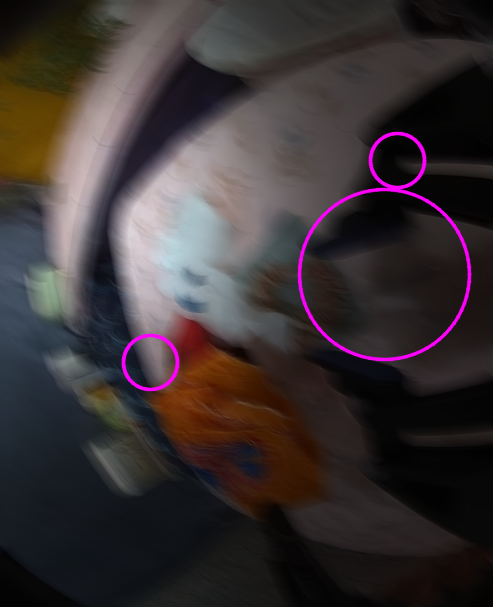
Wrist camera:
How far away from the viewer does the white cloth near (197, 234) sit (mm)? It's 188 mm away.
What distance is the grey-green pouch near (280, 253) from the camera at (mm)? It's about 174 mm away.
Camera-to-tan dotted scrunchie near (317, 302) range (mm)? It's about 160 mm away.
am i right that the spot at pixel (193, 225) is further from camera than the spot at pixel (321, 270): Yep
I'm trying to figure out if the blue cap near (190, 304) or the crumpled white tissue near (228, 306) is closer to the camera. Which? The crumpled white tissue is nearer the lens.
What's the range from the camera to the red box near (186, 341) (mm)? 200 mm.
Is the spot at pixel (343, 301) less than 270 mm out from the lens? Yep
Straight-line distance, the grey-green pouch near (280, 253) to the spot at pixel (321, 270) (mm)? Roughly 35 mm in a straight line.
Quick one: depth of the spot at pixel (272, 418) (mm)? Maybe 126 mm.
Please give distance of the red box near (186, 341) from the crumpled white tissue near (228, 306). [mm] Around 50 mm, point to point.
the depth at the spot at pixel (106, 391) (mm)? Depth: 681 mm.
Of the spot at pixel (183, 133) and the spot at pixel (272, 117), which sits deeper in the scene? The spot at pixel (183, 133) is the more distant one.
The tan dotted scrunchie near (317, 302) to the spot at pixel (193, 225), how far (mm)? About 118 mm, straight-line.
